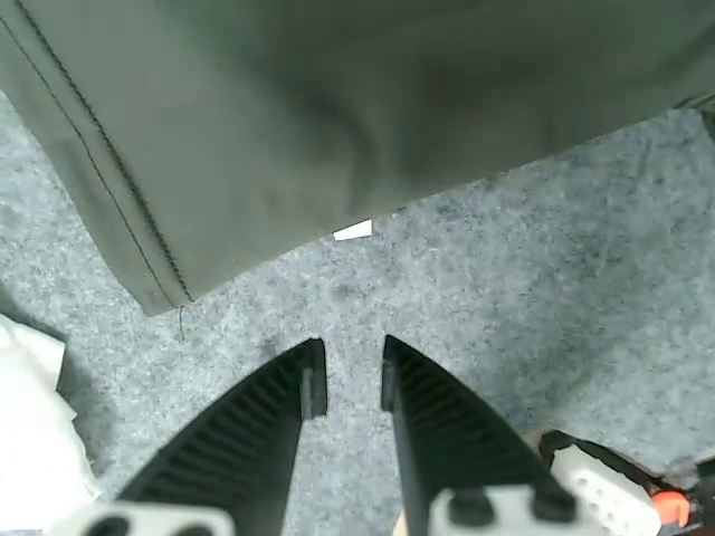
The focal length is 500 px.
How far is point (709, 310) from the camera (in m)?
0.205
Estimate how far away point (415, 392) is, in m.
0.110
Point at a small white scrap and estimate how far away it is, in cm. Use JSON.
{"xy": [354, 231], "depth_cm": 18.7}
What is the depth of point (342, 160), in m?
0.173
